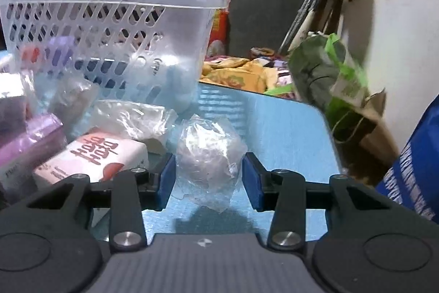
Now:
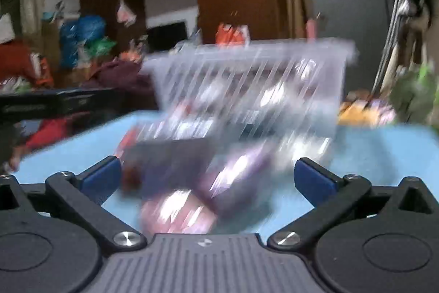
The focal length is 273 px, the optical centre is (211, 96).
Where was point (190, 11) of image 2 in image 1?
out of view
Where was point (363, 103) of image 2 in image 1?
[264, 61]
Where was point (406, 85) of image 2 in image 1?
[311, 52]
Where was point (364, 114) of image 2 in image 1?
[263, 72]
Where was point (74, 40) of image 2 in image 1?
out of view
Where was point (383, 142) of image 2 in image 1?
[253, 117]
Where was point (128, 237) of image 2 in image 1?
on the gripper
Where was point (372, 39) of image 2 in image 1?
[290, 0]
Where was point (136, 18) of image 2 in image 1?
out of view
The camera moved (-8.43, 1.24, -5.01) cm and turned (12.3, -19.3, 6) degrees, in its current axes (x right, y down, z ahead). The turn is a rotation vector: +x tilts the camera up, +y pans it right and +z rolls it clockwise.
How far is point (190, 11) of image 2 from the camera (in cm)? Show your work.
In image 1: out of view, so can't triangulate
Estimated depth ≈ 321.8 cm
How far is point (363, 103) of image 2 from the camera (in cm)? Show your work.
In image 1: (264, 61)
Lens distortion: too large to triangulate
Estimated depth ≈ 141.3 cm
